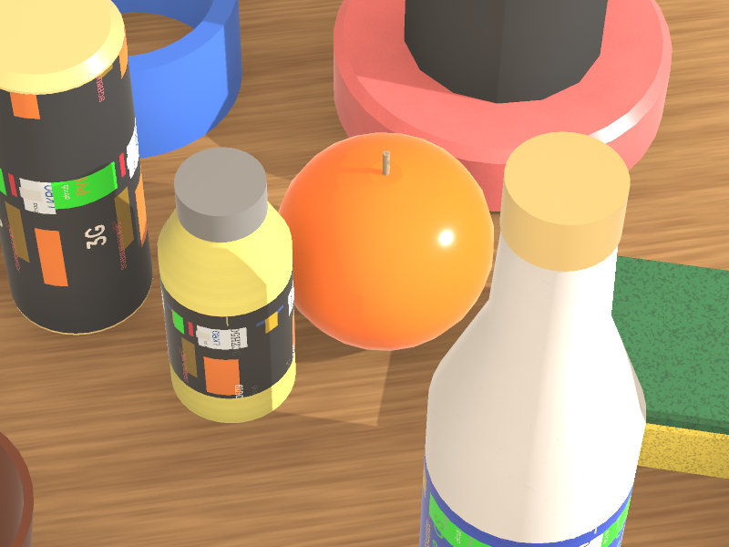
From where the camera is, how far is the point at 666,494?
0.691m

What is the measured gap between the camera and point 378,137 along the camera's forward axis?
70.5 centimetres

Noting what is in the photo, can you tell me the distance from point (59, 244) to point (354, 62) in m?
0.152

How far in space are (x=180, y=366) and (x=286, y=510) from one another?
6.2 cm

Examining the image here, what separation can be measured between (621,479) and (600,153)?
105mm

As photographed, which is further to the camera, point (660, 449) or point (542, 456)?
point (660, 449)

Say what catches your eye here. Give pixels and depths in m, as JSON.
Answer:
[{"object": "can", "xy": [70, 167], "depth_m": 0.659}]

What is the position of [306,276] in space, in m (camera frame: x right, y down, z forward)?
(-0.020, 0.001, 0.690)

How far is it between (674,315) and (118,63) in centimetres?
21.3

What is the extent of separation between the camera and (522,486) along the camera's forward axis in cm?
52.5

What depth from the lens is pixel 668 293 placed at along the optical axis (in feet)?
2.316

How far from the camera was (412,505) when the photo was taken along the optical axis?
2.255 ft

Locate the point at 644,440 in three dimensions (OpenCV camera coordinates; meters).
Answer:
(0.096, 0.058, 0.684)

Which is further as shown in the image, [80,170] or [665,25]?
[665,25]

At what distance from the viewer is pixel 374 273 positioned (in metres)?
0.678

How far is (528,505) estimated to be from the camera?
0.530 meters

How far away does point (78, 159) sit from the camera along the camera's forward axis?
0.658 meters

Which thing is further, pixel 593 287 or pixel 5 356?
pixel 5 356
